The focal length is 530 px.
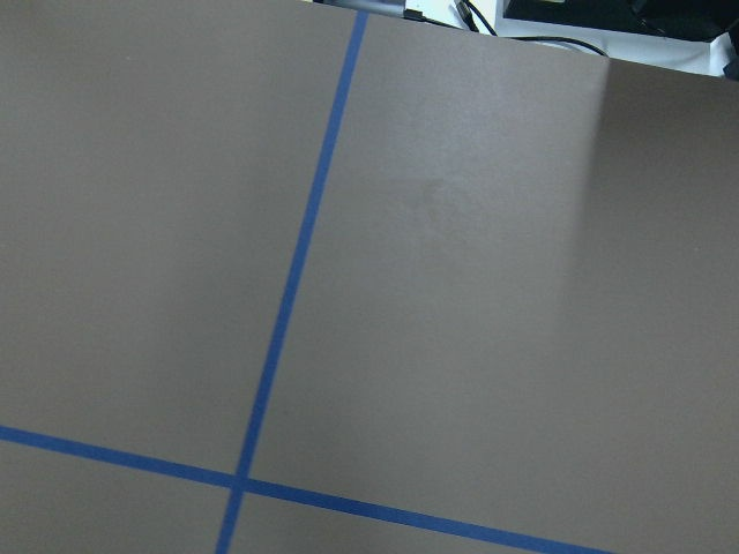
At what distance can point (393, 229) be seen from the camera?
433 mm

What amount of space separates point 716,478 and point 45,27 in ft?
2.181

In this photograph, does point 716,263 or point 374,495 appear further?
point 716,263

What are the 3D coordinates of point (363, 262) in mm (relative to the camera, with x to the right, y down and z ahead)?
(-5, -10, 428)

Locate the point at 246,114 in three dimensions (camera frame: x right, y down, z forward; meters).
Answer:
(-0.104, -0.135, 0.450)

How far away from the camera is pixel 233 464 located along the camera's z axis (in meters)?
0.401

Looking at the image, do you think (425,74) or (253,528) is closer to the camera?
(253,528)

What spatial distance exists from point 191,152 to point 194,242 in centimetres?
7.7

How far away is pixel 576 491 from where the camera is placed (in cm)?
40.2

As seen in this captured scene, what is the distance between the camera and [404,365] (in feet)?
1.362

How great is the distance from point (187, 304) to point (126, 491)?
0.477ft

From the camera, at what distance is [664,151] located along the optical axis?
0.449m

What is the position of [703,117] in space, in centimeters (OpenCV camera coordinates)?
(28.7, -13.6, 45.6)

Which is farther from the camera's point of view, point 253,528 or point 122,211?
point 122,211

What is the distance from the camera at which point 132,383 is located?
41.0cm

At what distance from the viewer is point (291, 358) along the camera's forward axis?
1.362 ft

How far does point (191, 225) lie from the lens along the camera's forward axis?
43.1 cm

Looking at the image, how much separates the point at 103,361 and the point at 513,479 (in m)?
0.327

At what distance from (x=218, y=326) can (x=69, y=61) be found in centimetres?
26.7

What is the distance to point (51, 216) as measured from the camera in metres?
0.431

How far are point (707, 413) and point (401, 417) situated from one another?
23.8 cm
